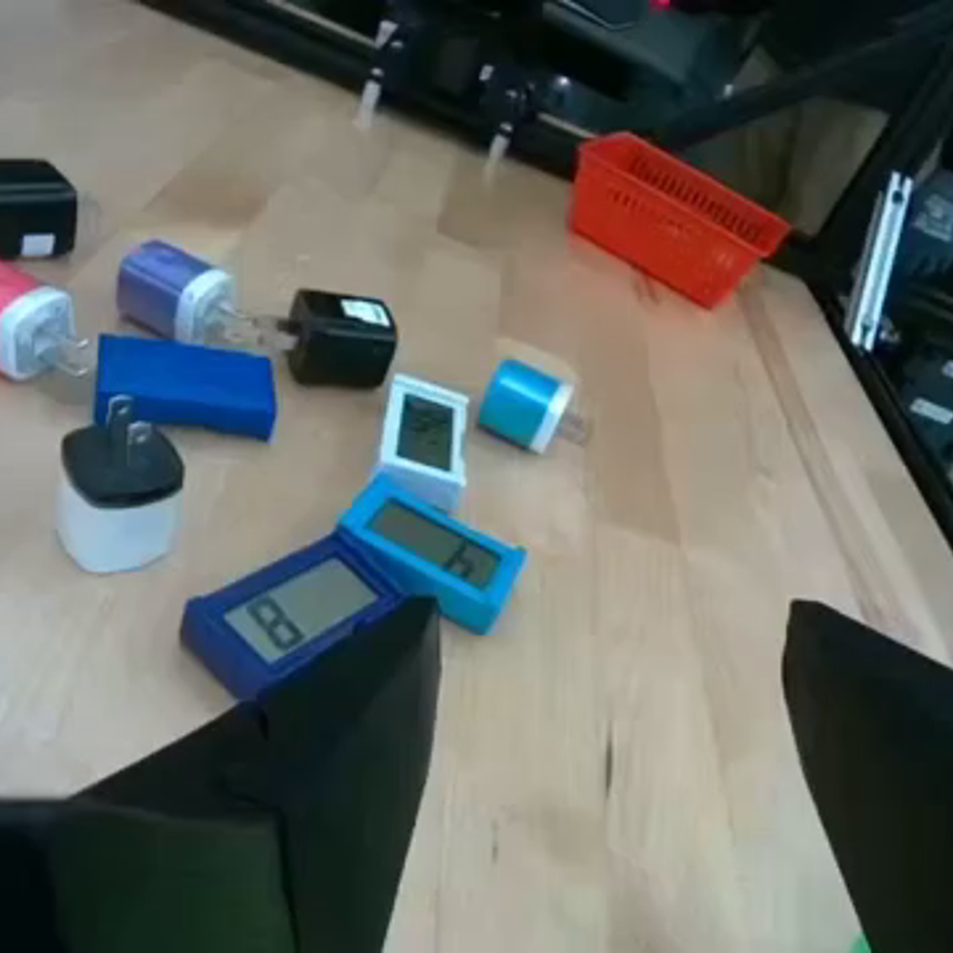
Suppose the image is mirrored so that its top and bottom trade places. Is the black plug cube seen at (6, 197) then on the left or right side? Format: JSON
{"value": "left"}

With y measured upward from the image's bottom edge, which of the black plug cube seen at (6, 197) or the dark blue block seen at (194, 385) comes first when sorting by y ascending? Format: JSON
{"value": "the dark blue block"}

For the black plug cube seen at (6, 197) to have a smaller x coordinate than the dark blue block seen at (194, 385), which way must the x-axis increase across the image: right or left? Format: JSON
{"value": "right"}

